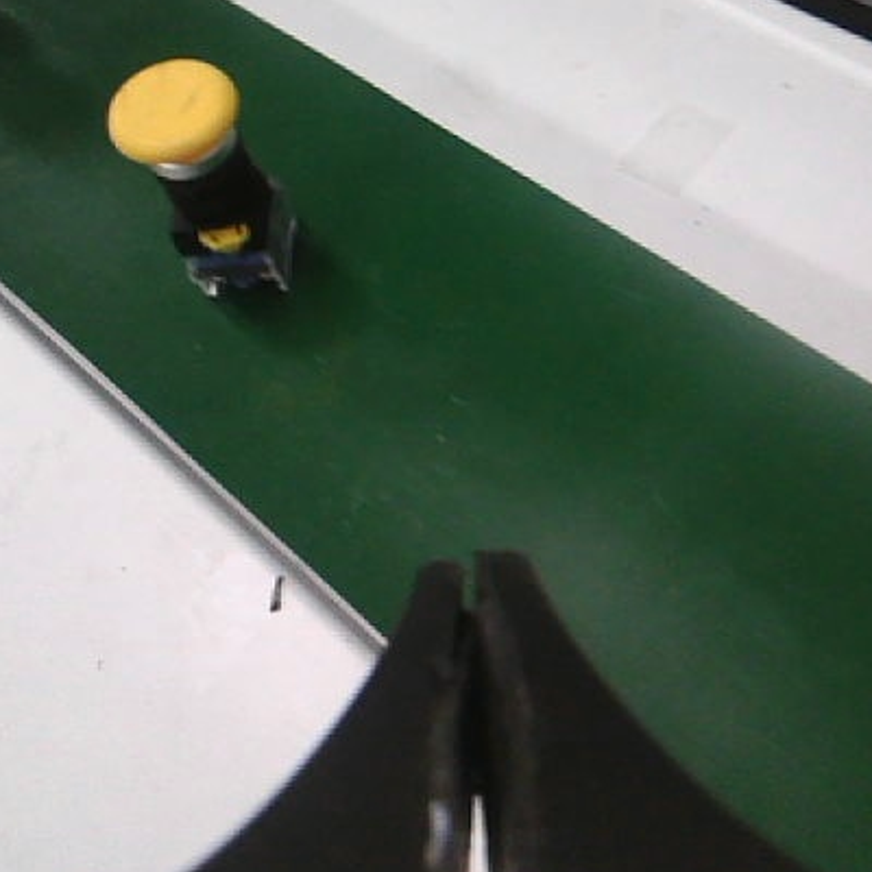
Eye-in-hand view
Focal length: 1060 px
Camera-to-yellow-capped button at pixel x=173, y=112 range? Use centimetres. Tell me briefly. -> Around 29.6 cm.
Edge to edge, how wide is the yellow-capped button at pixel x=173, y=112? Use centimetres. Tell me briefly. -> Around 3.6 cm across.
